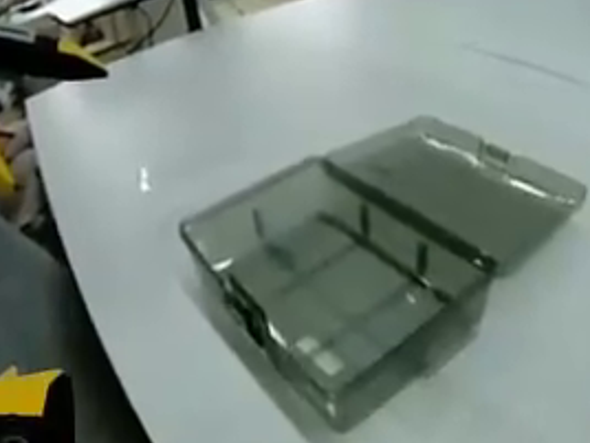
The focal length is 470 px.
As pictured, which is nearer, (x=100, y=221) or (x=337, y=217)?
(x=337, y=217)

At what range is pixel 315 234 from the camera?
336 millimetres

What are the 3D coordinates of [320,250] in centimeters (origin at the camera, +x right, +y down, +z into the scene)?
(1.7, 2.0, 32.3)

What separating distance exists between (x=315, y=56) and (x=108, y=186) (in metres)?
0.358

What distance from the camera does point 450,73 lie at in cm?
52.8

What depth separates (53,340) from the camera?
29.2cm

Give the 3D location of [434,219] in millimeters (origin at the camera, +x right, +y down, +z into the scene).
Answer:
(88, -1, 286)

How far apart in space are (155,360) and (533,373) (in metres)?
0.219

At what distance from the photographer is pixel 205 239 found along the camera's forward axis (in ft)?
1.002

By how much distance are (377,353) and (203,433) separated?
0.344 ft

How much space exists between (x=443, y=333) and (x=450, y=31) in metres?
0.592

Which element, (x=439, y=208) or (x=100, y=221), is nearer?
(x=439, y=208)

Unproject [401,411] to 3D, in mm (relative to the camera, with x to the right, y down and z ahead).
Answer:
(52, 98, 221)

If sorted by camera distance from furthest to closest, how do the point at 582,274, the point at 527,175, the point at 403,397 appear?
the point at 527,175, the point at 582,274, the point at 403,397

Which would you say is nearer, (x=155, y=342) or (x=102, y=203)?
(x=155, y=342)

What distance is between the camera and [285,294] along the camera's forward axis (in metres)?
0.297

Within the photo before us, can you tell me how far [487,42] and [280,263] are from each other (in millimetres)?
503

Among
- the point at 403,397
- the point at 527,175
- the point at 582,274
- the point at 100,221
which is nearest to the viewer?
the point at 403,397

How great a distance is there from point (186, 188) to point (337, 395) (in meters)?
0.276

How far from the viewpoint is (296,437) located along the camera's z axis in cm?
22.0

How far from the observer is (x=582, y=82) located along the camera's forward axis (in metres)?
0.471

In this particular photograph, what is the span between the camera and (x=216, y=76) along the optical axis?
635 mm

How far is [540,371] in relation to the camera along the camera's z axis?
218 millimetres
